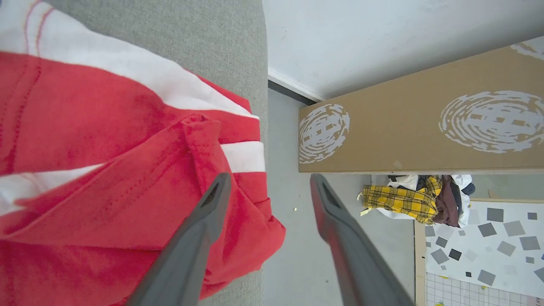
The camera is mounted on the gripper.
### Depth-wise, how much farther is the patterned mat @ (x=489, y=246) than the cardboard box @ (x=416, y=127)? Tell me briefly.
598 millimeters behind.

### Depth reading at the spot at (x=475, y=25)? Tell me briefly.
Close to 395 millimeters.

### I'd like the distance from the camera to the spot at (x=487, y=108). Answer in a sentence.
It's about 413 millimeters away.

